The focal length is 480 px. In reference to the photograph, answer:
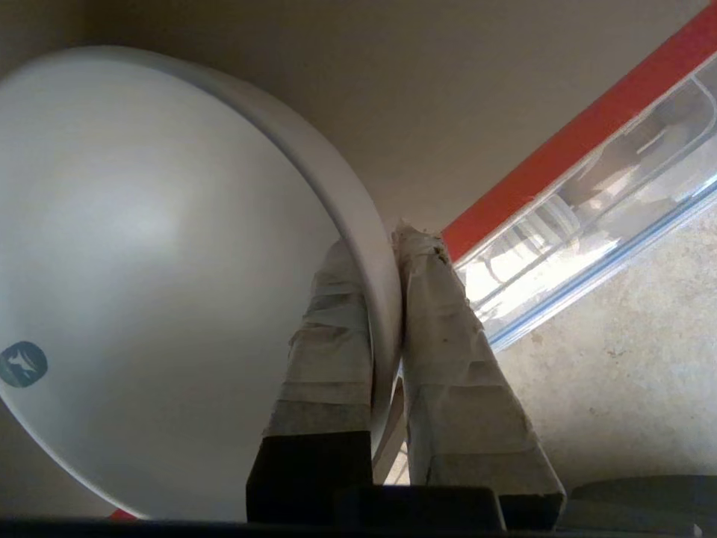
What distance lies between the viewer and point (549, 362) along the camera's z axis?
0.650 m

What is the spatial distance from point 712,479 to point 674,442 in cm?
6.0

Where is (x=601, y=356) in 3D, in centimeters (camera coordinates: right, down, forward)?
(31.0, 11.2, 62.3)

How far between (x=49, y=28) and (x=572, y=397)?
670mm

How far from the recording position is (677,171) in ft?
0.945

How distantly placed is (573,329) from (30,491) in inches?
23.31

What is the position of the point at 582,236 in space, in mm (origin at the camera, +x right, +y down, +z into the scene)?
(145, -21, 317)

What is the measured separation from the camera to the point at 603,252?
0.308 m

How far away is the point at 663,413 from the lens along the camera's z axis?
23.89 inches

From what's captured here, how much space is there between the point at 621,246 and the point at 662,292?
34.6 centimetres

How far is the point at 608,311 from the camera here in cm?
61.0

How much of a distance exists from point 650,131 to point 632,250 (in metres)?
0.074

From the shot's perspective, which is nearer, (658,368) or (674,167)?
(674,167)

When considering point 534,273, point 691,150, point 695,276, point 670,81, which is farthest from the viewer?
point 695,276

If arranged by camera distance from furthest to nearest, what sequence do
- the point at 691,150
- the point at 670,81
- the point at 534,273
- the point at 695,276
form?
the point at 695,276
the point at 534,273
the point at 691,150
the point at 670,81

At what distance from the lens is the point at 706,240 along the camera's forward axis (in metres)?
0.556

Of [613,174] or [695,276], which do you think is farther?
[695,276]

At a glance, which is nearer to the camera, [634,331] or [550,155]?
[550,155]

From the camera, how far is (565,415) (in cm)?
65.5

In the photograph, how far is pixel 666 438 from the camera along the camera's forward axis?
61.1 centimetres

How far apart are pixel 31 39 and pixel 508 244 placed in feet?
0.970

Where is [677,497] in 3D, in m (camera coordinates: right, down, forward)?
(0.401, 0.287, 0.611)

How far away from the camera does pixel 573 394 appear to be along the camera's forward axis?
0.646m
